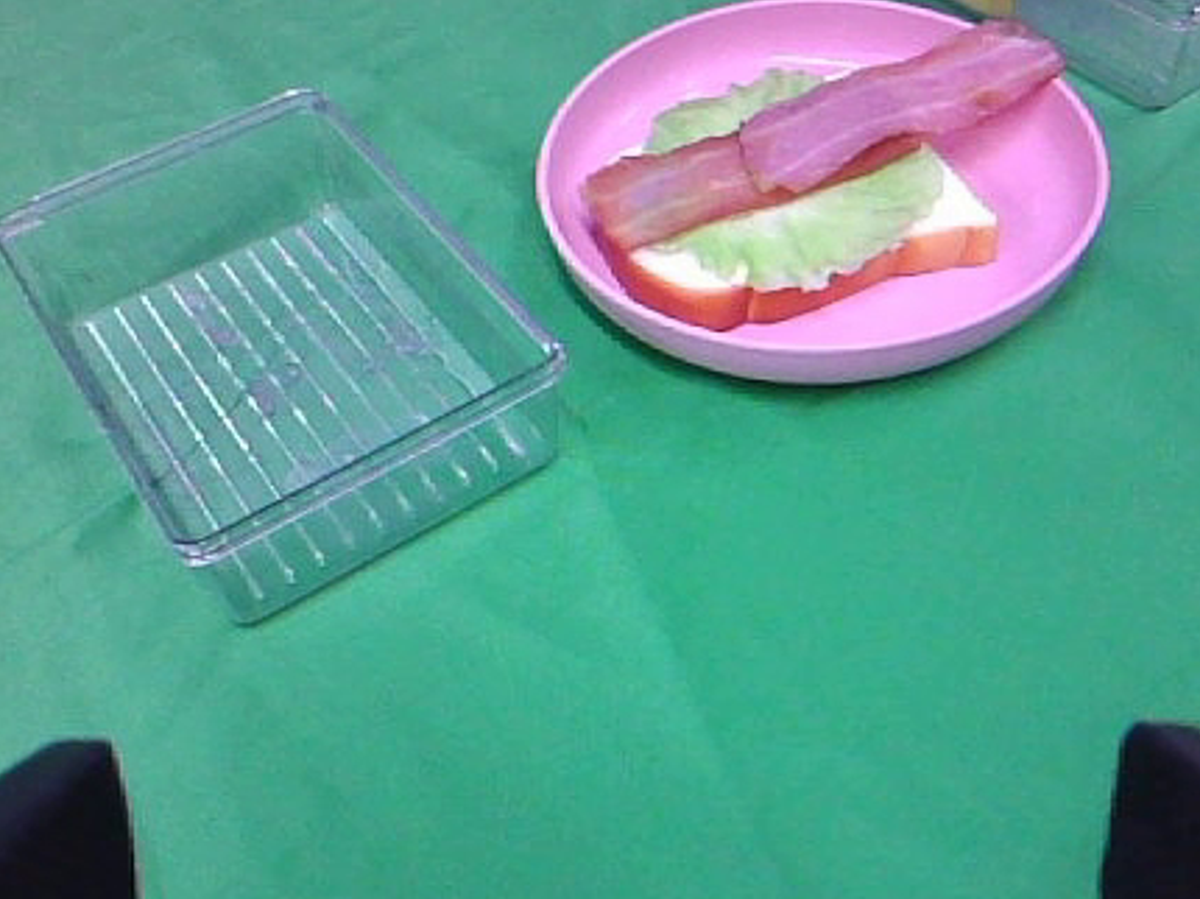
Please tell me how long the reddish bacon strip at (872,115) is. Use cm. ~19.1 cm
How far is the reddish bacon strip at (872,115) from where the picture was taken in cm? ~52.3 cm
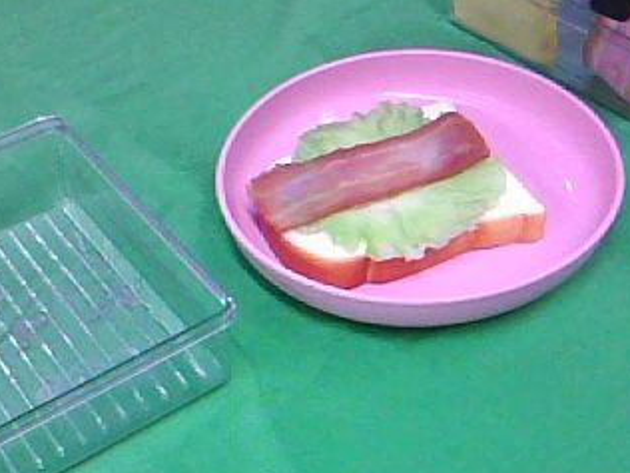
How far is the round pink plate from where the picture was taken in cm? ~55.7 cm
